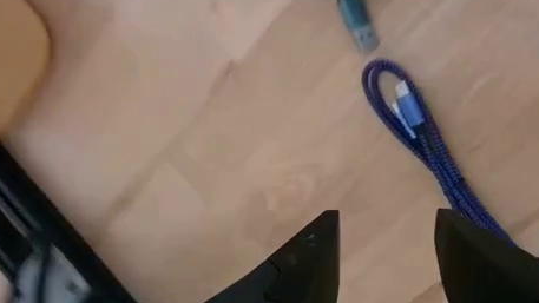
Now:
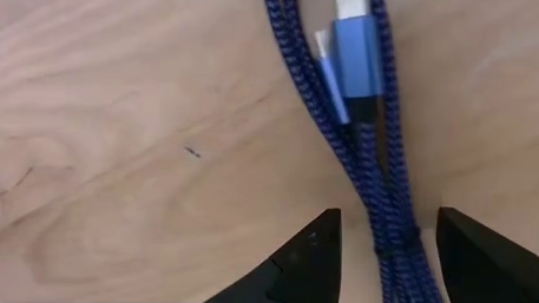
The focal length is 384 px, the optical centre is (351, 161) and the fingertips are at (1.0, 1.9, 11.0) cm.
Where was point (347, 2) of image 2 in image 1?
[400, 90]
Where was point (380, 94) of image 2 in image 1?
[424, 121]
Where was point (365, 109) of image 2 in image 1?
[420, 129]
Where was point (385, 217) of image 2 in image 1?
[446, 180]
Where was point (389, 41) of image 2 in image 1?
[421, 100]
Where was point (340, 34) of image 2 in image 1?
[401, 103]
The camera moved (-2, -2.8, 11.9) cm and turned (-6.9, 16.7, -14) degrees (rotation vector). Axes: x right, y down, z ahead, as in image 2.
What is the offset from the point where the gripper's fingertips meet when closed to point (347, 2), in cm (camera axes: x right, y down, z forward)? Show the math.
Match in image 1: (400, 90)
Lens distortion: small
With the camera's turn undone = (400, 90) rotated by (6.9, -16.7, 14) degrees = (310, 42)
Parallax in y = 42 - 2 = 40 px
Pixels from centre = 42 - 161 = -119 px
Depth = (focal length · move down - pixels from centre · move ahead) / parallax = (384 · (-2.8) - (-119) · 11.9) / 40 = (-1075.2 - (-1416.1)) / 40 = 340.9 / 40 = 8.5 cm
Right of the camera = (x - centre x) · depth / focal length = (347 - 351) · 8.5 / 384 = -0.1 cm
Down from the camera = (y - centre y) · depth / focal length = (2 - 161) · 8.5 / 384 = -3.5 cm
From the fingertips = (right, down, depth) - fingertips = (-0.1, -3.5, 8.5) - (1.0, 1.9, 11.0) = (-1.1, -5.4, -2.5) cm
Between the fingers? no
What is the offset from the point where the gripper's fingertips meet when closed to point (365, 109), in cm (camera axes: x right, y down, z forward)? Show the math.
Match in image 1: (420, 129)
Lens distortion: too large to triangulate
Estimated depth ≈ 9.8 cm
Right of the camera = (x - centre x) · depth / focal length = (365 - 351) · 9.8 / 384 = 0.4 cm
Down from the camera = (y - centre y) · depth / focal length = (109 - 161) · 9.8 / 384 = -1.3 cm
From the fingertips = (right, down, depth) - fingertips = (0.4, -1.3, 9.8) - (1.0, 1.9, 11.0) = (-0.6, -3.2, -1.2) cm
Between the fingers? no
